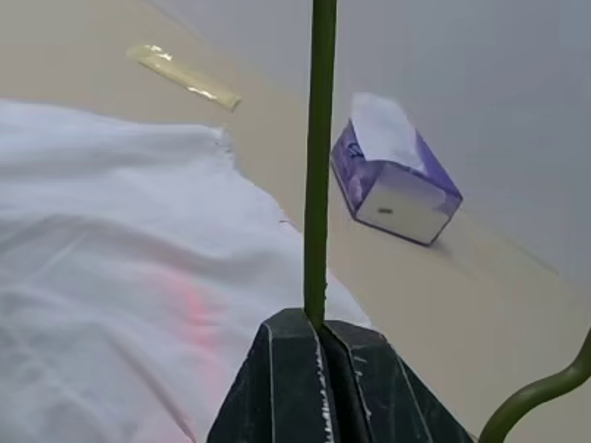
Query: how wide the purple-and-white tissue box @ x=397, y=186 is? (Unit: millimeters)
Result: 139mm
